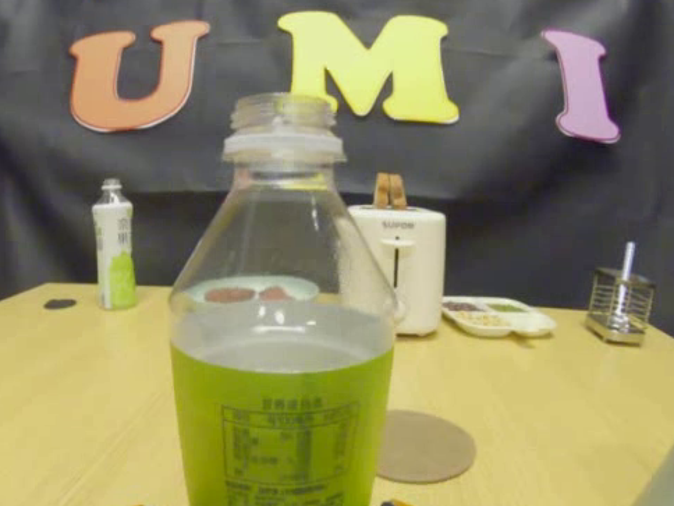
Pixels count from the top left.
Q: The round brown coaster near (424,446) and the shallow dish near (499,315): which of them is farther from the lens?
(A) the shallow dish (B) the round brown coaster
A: A
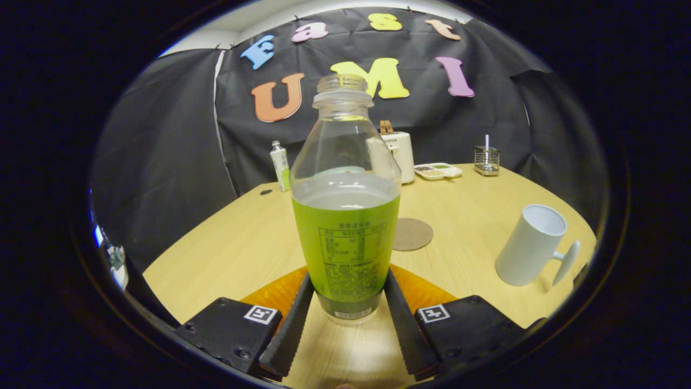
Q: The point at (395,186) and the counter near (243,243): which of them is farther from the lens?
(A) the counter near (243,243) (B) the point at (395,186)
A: A
